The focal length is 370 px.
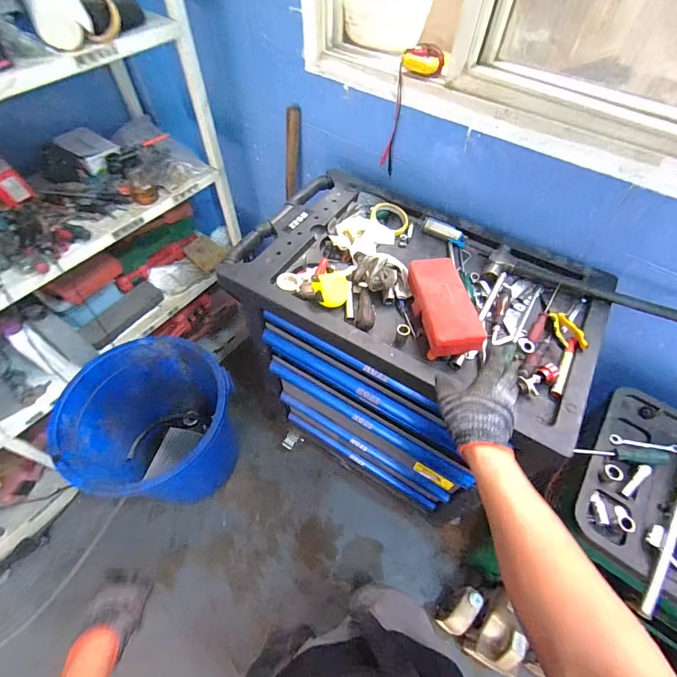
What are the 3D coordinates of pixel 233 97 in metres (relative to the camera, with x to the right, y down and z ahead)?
(-0.343, -0.789, 1.198)

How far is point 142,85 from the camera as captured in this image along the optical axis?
124.3cm

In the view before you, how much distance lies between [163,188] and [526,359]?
1094mm

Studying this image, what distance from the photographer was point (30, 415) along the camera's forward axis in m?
1.118

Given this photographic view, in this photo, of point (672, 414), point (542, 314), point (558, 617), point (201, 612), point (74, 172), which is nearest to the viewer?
point (558, 617)

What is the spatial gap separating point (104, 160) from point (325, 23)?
2.447ft

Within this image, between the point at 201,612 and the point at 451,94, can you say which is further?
the point at 201,612

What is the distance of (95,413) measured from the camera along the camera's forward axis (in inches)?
47.41

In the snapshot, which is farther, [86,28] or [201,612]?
[201,612]

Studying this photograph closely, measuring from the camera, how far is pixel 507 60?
0.747 metres

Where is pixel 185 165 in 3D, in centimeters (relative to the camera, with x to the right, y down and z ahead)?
(-47.3, -53.5, 113.5)

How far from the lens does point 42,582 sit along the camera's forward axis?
1.268 metres

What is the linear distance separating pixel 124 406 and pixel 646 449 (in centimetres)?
150.9

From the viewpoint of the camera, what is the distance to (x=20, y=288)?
2.990 feet

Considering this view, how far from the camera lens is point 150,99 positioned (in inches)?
50.47

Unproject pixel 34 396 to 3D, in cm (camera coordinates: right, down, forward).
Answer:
(-94.7, 18.1, 113.8)

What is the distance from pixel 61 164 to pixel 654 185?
1504 millimetres

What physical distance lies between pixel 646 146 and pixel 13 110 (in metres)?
1.555

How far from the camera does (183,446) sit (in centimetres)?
151.4

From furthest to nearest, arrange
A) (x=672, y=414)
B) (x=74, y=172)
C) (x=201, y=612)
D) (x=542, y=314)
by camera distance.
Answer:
(x=201, y=612) → (x=74, y=172) → (x=672, y=414) → (x=542, y=314)

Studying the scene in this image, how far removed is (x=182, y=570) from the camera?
4.412 feet

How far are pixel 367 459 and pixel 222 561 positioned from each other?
0.692 metres

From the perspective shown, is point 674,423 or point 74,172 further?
point 74,172
